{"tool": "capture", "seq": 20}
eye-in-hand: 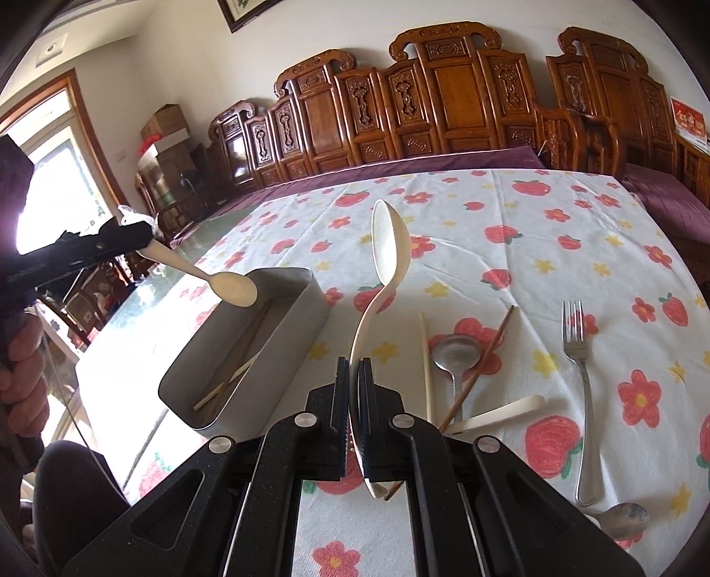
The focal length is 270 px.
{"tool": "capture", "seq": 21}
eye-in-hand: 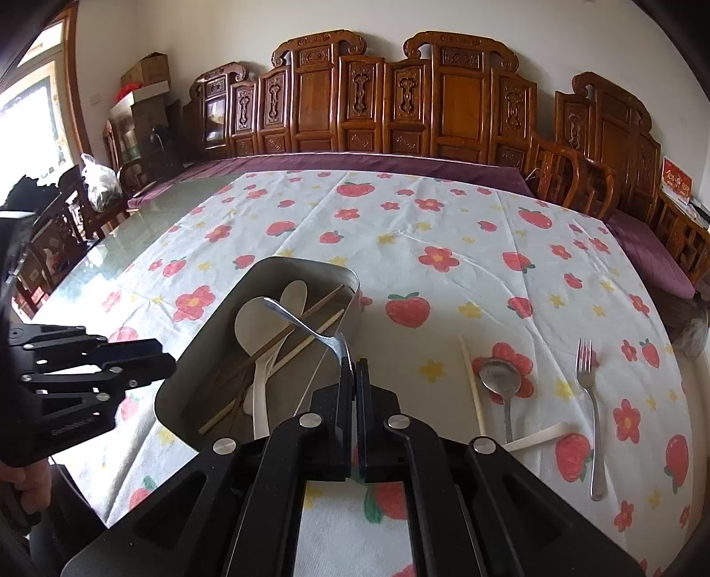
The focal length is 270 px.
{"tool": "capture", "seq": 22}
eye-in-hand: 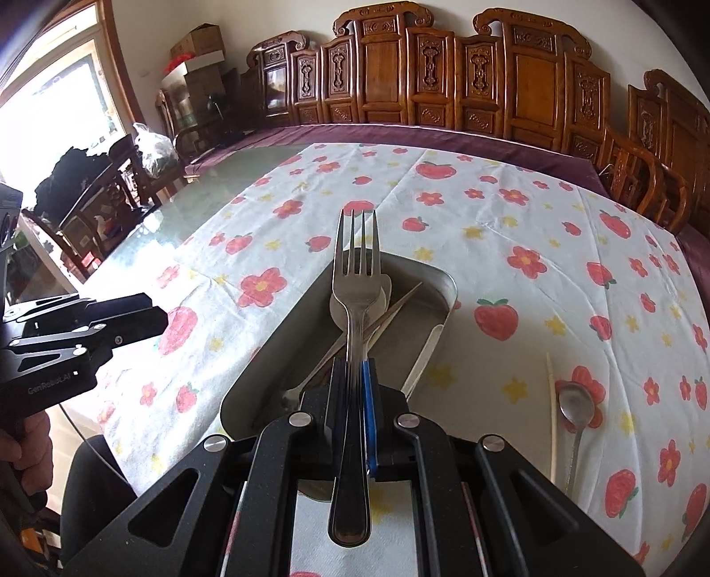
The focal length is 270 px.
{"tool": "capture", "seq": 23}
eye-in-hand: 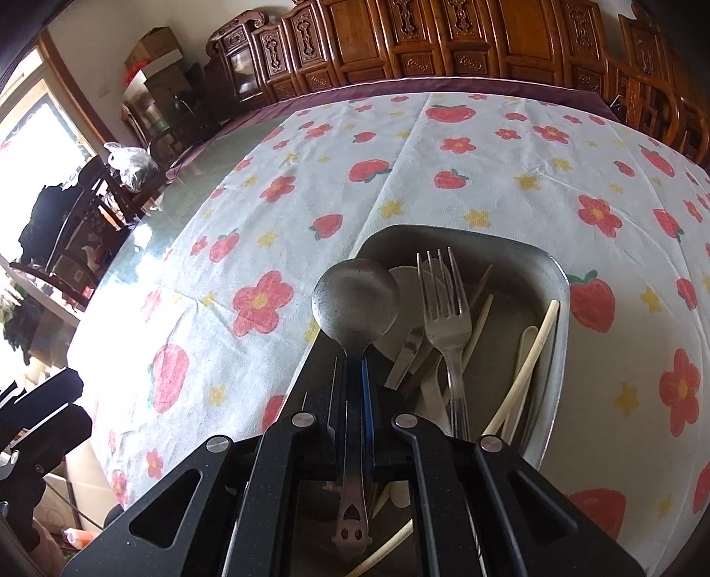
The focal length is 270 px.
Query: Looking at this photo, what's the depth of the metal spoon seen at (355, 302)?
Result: Roughly 138 millimetres from the viewpoint.
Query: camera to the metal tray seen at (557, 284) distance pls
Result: It's about 118 millimetres away.
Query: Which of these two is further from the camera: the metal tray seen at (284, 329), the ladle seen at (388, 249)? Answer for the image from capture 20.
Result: The metal tray is further away.
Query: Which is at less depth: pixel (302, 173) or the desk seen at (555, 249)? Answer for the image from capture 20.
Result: The desk seen at (555, 249) is nearer the lens.
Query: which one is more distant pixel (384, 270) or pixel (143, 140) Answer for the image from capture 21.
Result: Pixel (143, 140) is the farther one.
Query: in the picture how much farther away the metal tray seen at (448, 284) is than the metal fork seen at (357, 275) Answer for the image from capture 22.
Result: The metal tray seen at (448, 284) is 74 millimetres farther back.
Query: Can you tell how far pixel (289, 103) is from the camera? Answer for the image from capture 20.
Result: Roughly 1218 millimetres.
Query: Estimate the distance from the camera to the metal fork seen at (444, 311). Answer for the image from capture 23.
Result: The depth is 150 millimetres.
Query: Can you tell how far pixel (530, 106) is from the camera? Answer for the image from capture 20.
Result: About 745 millimetres.
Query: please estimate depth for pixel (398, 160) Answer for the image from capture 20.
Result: Close to 1167 millimetres.
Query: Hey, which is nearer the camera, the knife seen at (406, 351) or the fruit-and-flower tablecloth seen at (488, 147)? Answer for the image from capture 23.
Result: It looks like the knife is nearer.
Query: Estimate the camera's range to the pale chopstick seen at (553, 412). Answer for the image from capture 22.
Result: Around 180 millimetres.
